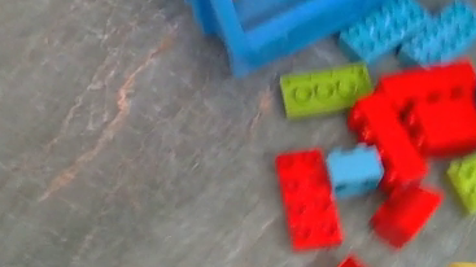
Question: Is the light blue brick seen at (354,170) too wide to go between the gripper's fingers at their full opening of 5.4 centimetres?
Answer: no

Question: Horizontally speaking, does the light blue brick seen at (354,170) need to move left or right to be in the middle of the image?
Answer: left

